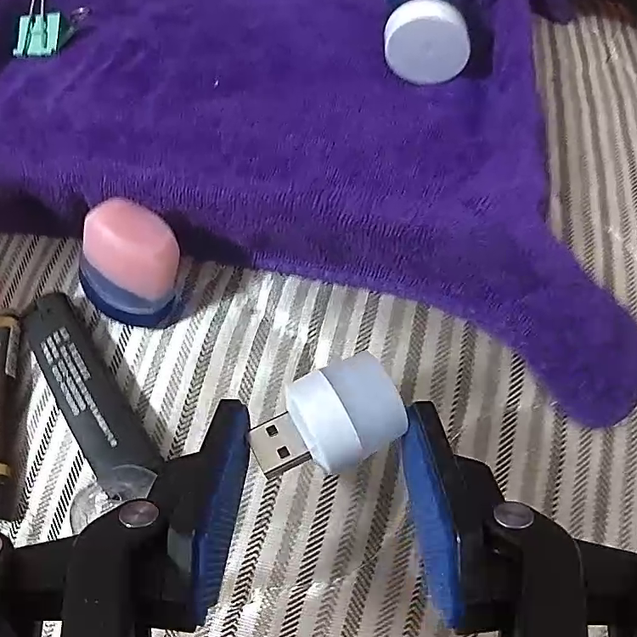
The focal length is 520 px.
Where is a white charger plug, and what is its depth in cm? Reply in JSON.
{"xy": [346, 412], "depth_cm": 10.7}
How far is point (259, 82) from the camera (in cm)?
22.5
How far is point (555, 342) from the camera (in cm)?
13.5
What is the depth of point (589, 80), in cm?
21.8
